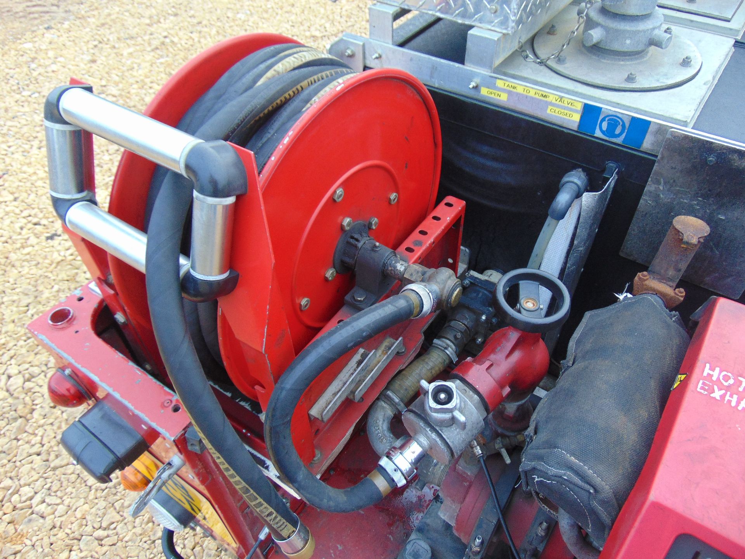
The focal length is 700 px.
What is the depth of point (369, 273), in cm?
92.1
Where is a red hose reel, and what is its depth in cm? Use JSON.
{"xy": [297, 206], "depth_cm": 80.4}
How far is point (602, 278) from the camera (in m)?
1.208
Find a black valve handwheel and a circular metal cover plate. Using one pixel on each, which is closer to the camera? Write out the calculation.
Black valve handwheel: pixel (533, 313), depth ≈ 92.8 cm
Circular metal cover plate: pixel (617, 65), depth ≈ 107.1 cm
Depths: 92.8 < 107.1
Closer to the camera: black valve handwheel
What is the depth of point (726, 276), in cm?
104.0
